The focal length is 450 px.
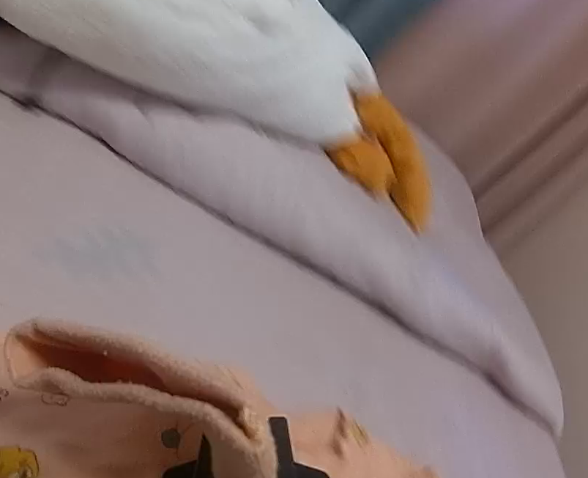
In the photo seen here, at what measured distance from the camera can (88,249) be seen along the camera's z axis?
327 millimetres

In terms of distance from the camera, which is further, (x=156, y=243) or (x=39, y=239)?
(x=156, y=243)

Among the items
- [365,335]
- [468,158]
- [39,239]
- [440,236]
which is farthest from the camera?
[468,158]

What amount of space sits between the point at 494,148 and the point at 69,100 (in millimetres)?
1345

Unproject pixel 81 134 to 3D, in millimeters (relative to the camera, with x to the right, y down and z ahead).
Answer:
(-212, -114, 417)

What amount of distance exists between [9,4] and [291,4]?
0.27m

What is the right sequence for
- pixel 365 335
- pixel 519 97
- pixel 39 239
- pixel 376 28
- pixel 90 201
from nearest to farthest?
pixel 39 239 → pixel 90 201 → pixel 365 335 → pixel 376 28 → pixel 519 97

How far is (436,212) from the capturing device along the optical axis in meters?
0.93

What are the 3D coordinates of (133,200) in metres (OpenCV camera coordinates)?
(-0.149, -0.039, 0.404)

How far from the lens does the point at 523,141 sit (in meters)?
1.37

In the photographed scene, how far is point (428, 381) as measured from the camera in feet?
1.84

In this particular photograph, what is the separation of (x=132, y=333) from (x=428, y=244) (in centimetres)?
55.1

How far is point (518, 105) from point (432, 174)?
526mm

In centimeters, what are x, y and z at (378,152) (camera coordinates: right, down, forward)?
(13.4, -13.8, 69.7)

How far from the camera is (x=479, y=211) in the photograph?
5.067 ft

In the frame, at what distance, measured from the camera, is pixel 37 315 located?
25.7 cm

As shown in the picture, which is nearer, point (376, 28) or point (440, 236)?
point (440, 236)

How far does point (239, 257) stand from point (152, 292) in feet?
0.42

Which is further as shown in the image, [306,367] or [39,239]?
[306,367]

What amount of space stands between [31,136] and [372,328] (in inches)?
17.35

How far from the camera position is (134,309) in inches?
12.55

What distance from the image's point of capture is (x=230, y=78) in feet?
1.37

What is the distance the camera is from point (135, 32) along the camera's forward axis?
342 millimetres
